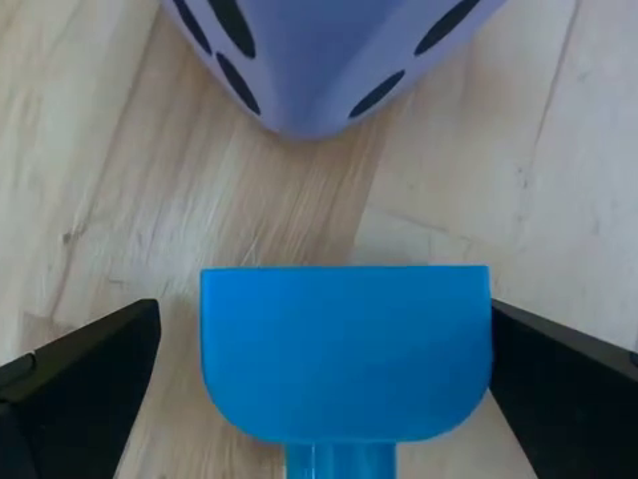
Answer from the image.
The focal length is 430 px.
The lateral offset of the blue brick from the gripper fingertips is 2 millimeters right.
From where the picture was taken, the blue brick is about 88 millimeters away.
